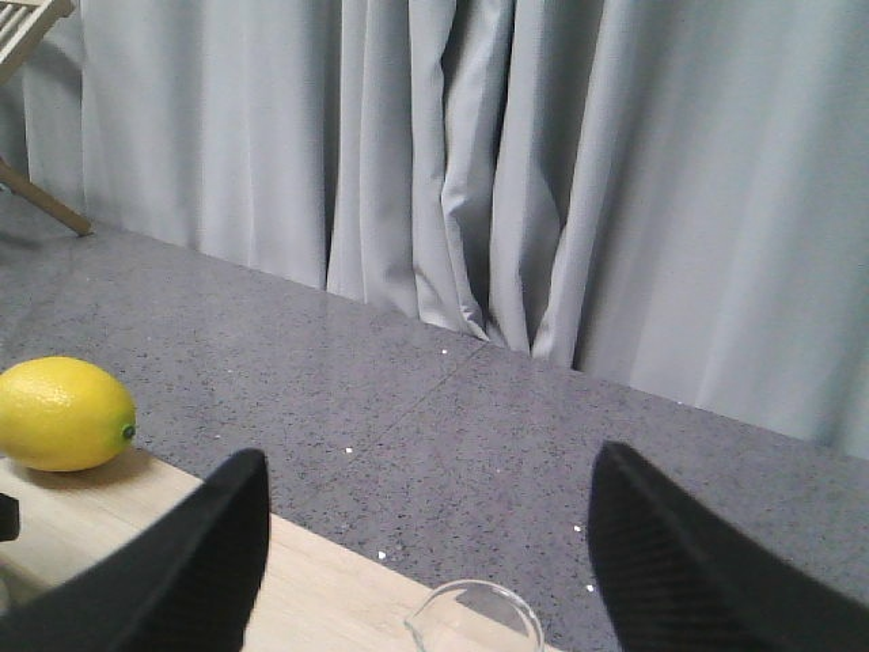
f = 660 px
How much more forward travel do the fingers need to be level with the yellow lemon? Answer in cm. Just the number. 22.3
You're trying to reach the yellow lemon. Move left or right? left
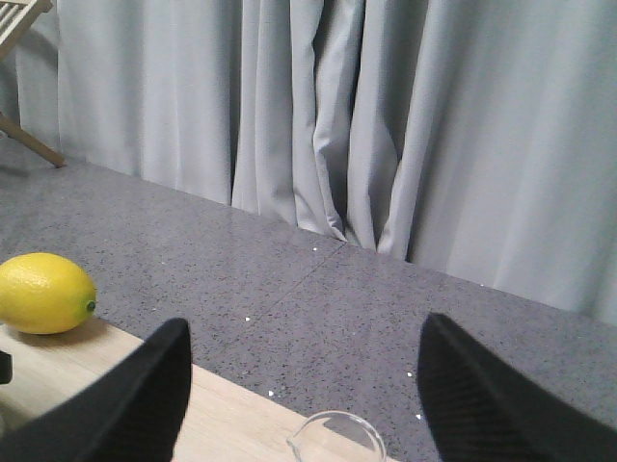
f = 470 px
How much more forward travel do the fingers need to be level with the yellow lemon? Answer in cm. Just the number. 22.2
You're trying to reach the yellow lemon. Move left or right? left
